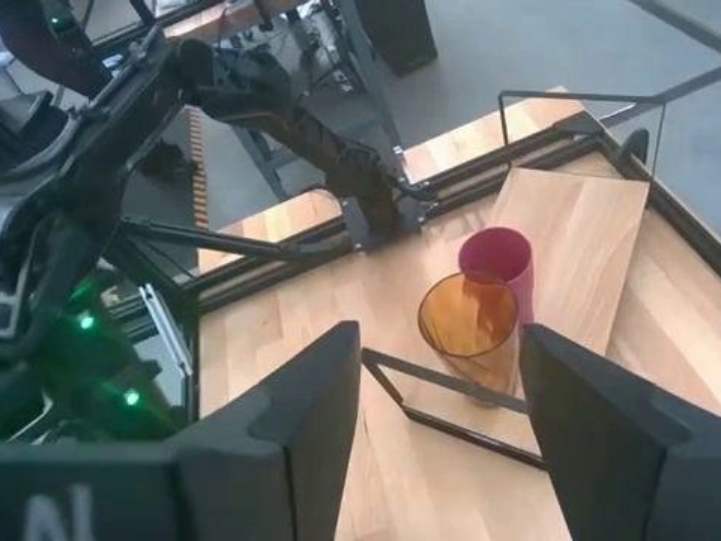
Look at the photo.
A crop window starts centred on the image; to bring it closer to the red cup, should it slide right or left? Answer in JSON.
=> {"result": "right"}
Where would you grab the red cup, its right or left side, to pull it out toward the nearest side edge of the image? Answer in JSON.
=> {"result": "right"}
